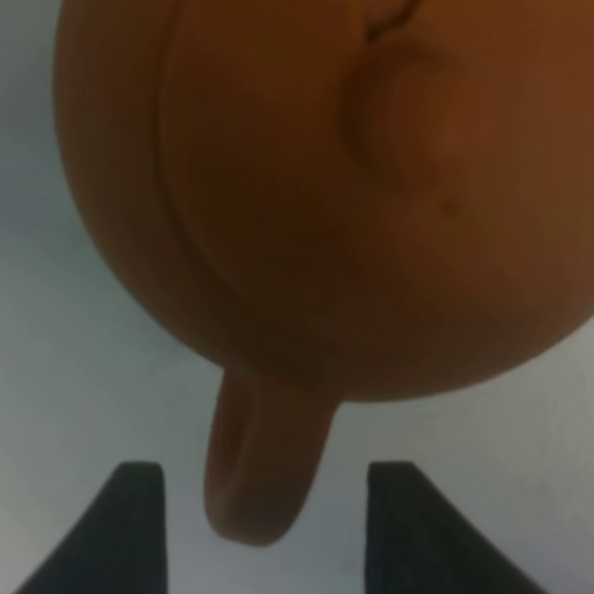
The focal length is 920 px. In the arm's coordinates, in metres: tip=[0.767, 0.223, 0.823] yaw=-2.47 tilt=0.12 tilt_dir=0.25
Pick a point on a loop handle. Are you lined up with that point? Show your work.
Loop handle: pixel (256, 473)
Spot straight below the gripper: (279, 461)
Gap right in the picture ≈ -0.003 m
Gap up in the picture ≈ -0.003 m
Picture right, in the arm's axes = (cos(yaw), sin(yaw)) = (cos(-2.47), sin(-2.47)) = (-0.783, -0.622)
Picture up, in the arm's axes = (-sin(yaw), cos(yaw)) = (0.622, -0.783)
Move = gap right × picture right + gap up × picture up = -0.003 × (-0.783, -0.622) + (-0.003) × (0.622, -0.783) = (0.000, 0.004) m
Target = tip + move = (0.767, 0.223) + (0.000, 0.004) = (0.767, 0.227) m
Distance to move = √(0.000² + 0.004²) = 0.004 m
Lined up (within 0.02 m)? 0.004 < 0.02, so yes
